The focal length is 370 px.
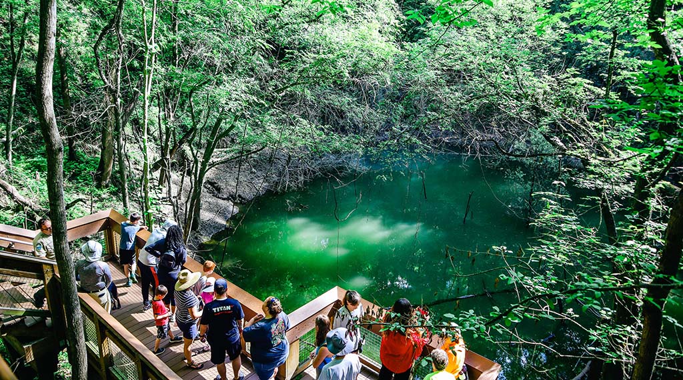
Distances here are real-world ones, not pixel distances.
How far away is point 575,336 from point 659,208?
20.1 feet

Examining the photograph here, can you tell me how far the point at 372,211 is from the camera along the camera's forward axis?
16.7 metres

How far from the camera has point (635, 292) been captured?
3949 millimetres

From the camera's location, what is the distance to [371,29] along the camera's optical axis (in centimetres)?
980

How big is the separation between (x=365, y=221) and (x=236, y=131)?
675cm

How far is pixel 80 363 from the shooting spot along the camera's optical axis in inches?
148

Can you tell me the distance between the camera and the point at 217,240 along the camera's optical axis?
1301cm

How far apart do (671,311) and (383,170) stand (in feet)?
40.9

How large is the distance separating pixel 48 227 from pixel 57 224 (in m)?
2.80

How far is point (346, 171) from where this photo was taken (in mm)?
17438

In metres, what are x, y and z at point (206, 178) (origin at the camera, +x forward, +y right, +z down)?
(15.37, -5.54, -0.48)

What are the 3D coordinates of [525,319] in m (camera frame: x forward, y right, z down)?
(9.95, 4.88, 3.43)

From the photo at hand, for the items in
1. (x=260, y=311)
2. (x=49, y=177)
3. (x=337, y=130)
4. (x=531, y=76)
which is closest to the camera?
(x=49, y=177)

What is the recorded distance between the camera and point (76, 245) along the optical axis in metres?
9.35

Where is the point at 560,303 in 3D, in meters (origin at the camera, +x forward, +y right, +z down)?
(8.97, 5.24, 2.70)

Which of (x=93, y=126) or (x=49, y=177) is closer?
(x=49, y=177)

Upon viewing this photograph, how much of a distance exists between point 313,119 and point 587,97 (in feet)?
25.7

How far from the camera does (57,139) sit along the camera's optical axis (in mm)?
3301

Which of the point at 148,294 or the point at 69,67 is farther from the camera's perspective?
the point at 69,67

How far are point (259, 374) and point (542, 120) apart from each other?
694cm

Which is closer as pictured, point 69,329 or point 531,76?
point 69,329

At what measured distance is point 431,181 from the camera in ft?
64.8

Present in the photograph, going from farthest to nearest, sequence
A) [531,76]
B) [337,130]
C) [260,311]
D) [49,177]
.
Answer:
[337,130] → [531,76] → [260,311] → [49,177]
